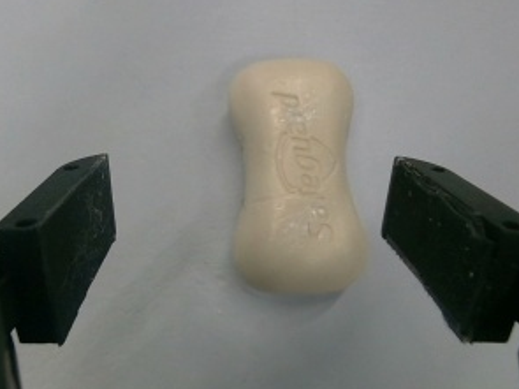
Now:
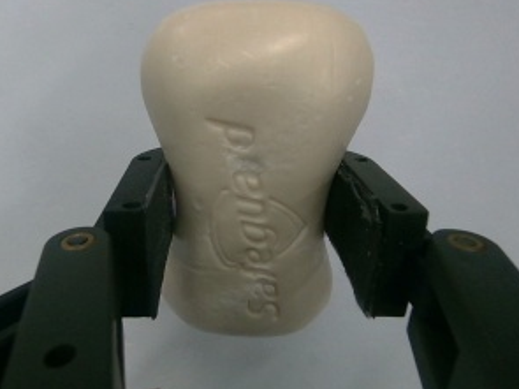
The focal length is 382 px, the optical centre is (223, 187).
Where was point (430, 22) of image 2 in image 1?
[391, 4]
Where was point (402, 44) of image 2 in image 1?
[362, 25]
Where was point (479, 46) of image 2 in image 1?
[439, 28]
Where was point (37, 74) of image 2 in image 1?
[1, 46]
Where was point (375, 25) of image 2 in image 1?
[337, 6]
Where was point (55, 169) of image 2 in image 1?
[13, 138]
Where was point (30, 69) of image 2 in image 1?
out of view
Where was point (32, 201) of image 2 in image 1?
out of view
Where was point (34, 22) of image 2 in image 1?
out of view
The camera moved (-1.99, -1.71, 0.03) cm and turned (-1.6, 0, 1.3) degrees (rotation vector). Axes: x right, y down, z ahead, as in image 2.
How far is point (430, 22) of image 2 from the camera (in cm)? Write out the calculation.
Same point in image 1: (391, 4)
Lens distortion: small
With the camera's turn undone = (391, 4) rotated by (1.6, 0, -1.3) degrees = (389, -13)
Disparity in x = 389 − 430 = -41 px
Pixels from centre = 389 − 223 = 166 px
Depth = (focal length × move right − pixels from centre × move ahead) / disparity = (382 × (-1.99) − 166 × 0.03) / (-41) = (-760.18 − 4.98) / (-41) = -765.16 / (-41) = 18.7 cm
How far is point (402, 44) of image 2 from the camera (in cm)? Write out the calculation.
Same point in image 1: (362, 25)
Lens distortion: small
With the camera's turn undone = (362, 25) rotated by (1.6, 0, -1.3) degrees = (360, 9)
Disparity in x = 360 − 402 = -42 px
Pixels from centre = 360 − 223 = 137 px
Depth = (focal length × move right − pixels from centre × move ahead) / disparity = (382 × (-1.99) − 137 × 0.03) / (-42) = (-760.18 − 4.11) / (-42) = -764.29 / (-42) = 18.2 cm
